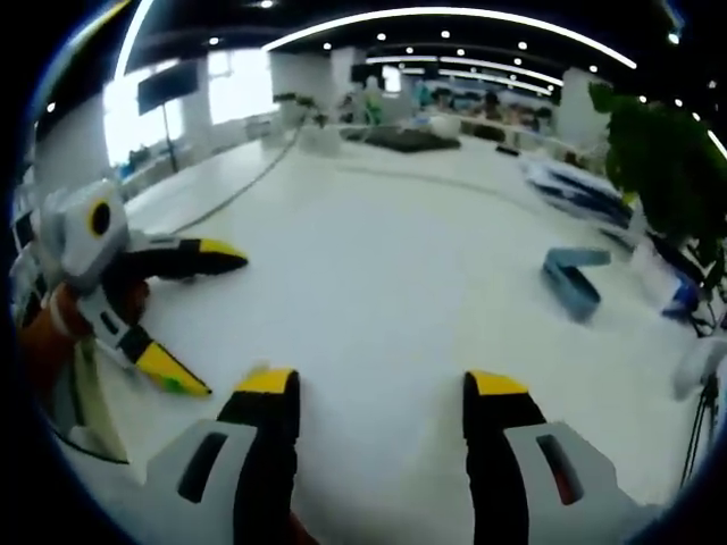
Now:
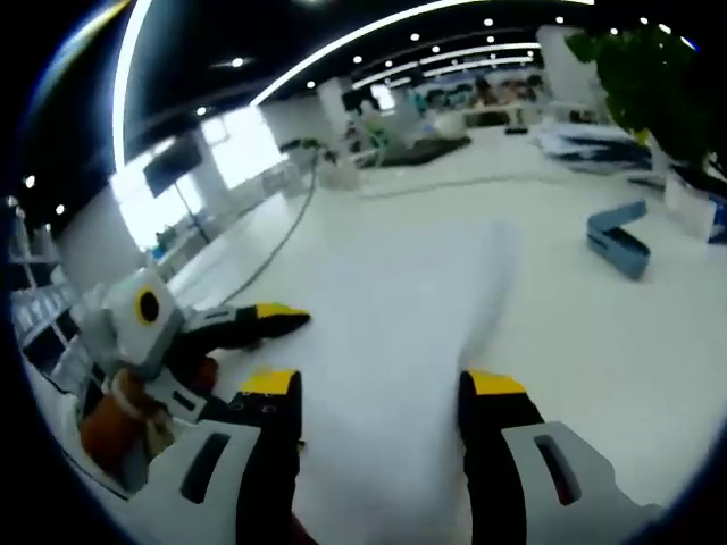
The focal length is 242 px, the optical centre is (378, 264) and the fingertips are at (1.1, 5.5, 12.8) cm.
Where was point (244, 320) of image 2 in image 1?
[185, 251]
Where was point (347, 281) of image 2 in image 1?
[296, 239]
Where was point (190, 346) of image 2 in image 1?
[128, 268]
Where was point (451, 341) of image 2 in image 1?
[396, 330]
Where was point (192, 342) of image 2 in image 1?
[131, 263]
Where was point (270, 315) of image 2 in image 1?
[211, 251]
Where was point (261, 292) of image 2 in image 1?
[211, 229]
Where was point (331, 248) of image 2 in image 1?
[291, 205]
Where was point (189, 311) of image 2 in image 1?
[136, 231]
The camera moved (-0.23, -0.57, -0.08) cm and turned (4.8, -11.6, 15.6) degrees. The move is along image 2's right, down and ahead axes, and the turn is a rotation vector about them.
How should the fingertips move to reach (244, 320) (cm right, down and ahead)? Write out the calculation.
Same point in image 1: (185, 251)
Lens distortion: too large to triangulate
Estimated depth ≈ 18.7 cm
Right of the camera ≈ -11.8 cm
Down from the camera ≈ 5.0 cm
From the fingertips = (right, down, depth) - fingertips = (-11.8, 5.0, 18.7) - (1.1, 5.5, 12.8) = (-12.9, -0.5, 5.9) cm
Between the fingers? no
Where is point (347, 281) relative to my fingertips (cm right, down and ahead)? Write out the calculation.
Same point in image 1: (296, 239)
Lens distortion: small
Corrected for the turn = (296, 239) rotated by (-4.8, 11.6, -15.6) degrees = (347, 275)
Parallax in y = 275 - 281 = -6 px, too small to triangulate
Estimated depth ≈ 24.4 cm
Right of the camera = (x - centre x) · depth / focal length = (347 - 378) · 24.4 / 242 = -3.1 cm
Down from the camera = (y - centre y) · depth / focal length = (281 - 264) · 24.4 / 242 = 1.7 cm
From the fingertips = (right, down, depth) - fingertips = (-3.1, 1.7, 24.4) - (1.1, 5.5, 12.8) = (-4.2, -3.8, 11.6) cm
Between the fingers? no
